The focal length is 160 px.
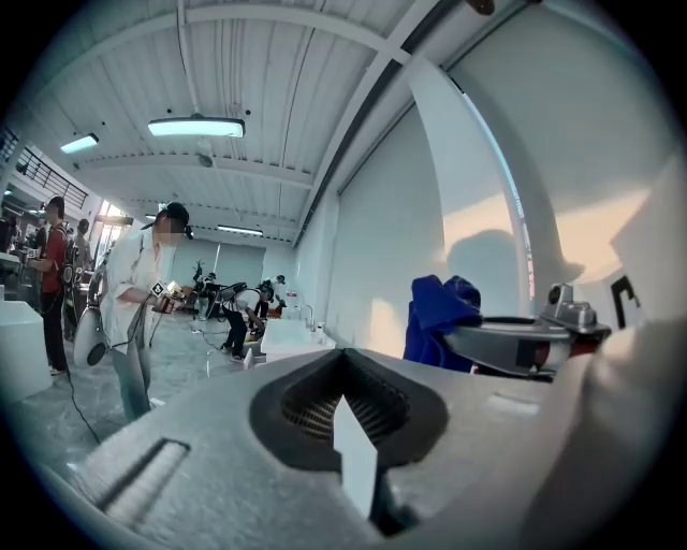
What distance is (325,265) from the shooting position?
203.9 cm

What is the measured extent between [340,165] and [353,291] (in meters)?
1.546

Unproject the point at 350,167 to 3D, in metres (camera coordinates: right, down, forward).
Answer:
(0.076, -1.311, 1.797)

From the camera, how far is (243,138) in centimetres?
158.8

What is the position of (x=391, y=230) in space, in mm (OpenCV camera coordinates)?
(299, -279, 1004)

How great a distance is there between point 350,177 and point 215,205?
3.232 m

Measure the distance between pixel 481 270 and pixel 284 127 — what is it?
239.1 cm

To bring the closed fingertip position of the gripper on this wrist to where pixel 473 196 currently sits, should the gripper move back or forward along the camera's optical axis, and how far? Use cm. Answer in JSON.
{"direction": "forward", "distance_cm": 21.9}

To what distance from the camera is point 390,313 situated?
86.8 cm

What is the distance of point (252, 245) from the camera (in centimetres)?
380.6

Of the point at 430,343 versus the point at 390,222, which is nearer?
the point at 430,343

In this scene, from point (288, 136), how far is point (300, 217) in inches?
84.11

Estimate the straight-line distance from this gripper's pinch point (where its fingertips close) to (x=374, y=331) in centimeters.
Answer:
92.8

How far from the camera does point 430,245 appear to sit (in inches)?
27.28

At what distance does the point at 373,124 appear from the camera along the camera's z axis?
118.4 cm

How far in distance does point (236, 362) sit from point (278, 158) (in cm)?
310.6

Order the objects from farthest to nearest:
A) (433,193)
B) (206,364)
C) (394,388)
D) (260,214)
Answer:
(260,214) → (206,364) → (433,193) → (394,388)

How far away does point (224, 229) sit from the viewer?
3477 millimetres

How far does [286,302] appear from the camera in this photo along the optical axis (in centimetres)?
284.6

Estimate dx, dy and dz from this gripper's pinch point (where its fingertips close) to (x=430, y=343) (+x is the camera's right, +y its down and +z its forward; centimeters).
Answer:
(6.3, 0.3, 0.9)

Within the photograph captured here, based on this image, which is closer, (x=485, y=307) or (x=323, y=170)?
(x=485, y=307)

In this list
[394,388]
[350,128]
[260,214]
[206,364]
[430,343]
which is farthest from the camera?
[260,214]

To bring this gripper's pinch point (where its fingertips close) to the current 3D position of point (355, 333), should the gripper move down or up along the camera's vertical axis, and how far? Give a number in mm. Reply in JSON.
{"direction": "down", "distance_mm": 389}

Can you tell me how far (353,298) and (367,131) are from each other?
1577 mm

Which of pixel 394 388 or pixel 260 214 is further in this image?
pixel 260 214

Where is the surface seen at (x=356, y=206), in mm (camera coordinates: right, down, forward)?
(132, -703, 1633)

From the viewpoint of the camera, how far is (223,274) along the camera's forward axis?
351.6cm
